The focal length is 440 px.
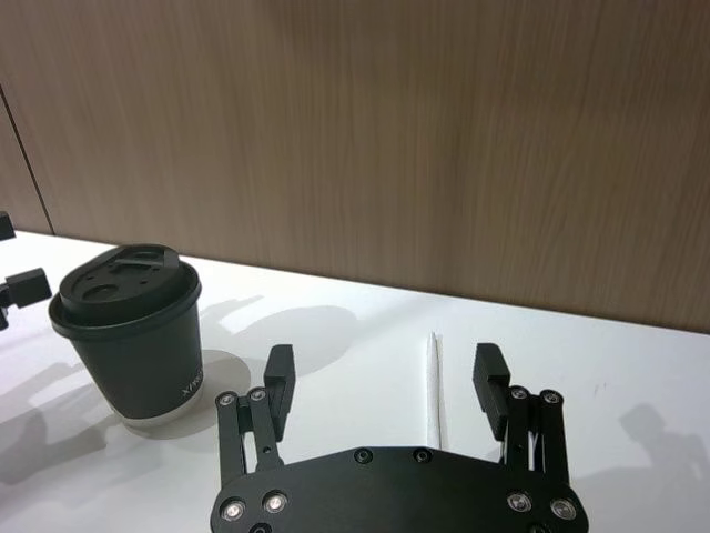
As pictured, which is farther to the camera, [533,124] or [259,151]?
[259,151]

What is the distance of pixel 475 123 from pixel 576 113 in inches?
2.96

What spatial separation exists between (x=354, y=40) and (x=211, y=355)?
28.9cm

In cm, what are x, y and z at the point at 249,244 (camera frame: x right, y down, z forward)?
(-12.5, -2.5, 50.3)

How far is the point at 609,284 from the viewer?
38.7 cm

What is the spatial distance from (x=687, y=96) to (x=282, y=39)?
315mm

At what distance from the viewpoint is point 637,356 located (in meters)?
0.361

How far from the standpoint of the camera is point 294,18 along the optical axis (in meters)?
0.365

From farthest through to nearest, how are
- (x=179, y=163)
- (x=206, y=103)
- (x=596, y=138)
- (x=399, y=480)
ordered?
(x=179, y=163) > (x=206, y=103) > (x=596, y=138) > (x=399, y=480)

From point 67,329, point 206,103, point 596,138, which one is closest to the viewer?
point 67,329

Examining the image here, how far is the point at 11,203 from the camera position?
60.4cm

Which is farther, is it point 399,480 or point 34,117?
point 34,117

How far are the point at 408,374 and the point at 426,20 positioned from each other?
27.5cm

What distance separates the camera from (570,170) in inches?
13.80

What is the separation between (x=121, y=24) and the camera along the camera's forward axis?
0.420m

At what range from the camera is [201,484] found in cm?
26.3

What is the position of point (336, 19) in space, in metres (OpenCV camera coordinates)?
(-0.017, -0.202, 0.354)

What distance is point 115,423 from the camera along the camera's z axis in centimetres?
30.2

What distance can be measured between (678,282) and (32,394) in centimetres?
52.7

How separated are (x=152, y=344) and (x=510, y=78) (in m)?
0.316

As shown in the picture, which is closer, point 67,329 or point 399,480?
point 399,480

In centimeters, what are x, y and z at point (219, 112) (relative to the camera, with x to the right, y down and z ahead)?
(-13.7, -15.3, 43.2)

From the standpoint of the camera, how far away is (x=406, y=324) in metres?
0.404
